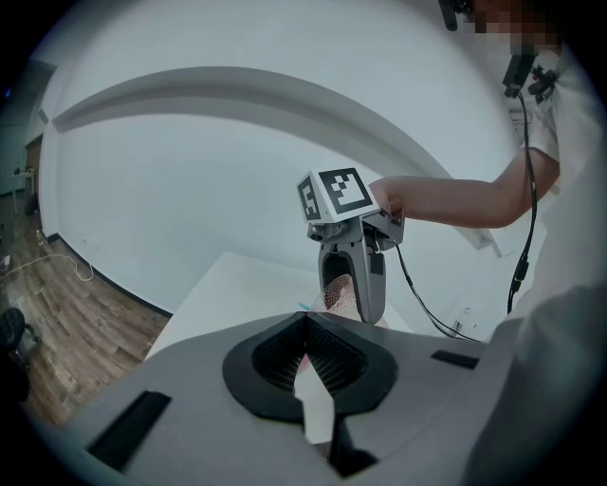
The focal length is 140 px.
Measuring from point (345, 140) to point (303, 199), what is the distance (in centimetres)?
58.7

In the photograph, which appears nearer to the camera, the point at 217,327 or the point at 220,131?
the point at 217,327

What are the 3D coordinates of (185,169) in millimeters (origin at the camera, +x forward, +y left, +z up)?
(515, 549, 341)

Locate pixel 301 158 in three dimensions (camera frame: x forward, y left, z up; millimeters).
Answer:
(570, 7, 367)

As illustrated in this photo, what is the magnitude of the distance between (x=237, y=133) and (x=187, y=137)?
0.257 m

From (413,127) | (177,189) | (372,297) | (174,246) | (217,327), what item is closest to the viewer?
(372,297)

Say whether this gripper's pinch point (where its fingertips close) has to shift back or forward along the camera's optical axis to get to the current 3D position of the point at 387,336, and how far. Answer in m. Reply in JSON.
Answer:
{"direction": "back", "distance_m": 0.042}

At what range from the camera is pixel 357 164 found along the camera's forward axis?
1.978 ft

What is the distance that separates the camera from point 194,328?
252mm

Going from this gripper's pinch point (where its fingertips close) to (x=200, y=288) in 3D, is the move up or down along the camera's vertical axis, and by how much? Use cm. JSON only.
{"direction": "down", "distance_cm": 8.6}

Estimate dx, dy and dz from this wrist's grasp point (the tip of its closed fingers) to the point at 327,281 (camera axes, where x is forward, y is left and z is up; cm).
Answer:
(11.8, -3.3, -1.1)

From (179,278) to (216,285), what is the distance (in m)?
0.536

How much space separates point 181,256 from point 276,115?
2.795 ft

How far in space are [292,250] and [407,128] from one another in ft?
2.495

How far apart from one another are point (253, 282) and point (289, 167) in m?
0.492

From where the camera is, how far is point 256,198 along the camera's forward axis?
1.977 feet

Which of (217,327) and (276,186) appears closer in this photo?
(217,327)

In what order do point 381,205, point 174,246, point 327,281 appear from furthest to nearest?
1. point 174,246
2. point 327,281
3. point 381,205

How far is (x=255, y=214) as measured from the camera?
62.3cm

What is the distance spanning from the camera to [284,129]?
1.711 ft

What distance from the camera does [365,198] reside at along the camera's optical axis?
0.151 meters

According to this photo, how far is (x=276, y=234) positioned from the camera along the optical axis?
0.664 metres

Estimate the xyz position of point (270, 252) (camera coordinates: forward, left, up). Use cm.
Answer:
(68.8, 15.6, -5.3)

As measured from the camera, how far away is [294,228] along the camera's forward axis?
0.664 meters

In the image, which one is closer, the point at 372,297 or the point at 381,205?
the point at 372,297

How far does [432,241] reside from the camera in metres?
0.793

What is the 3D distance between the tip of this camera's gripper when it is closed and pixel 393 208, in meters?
0.187
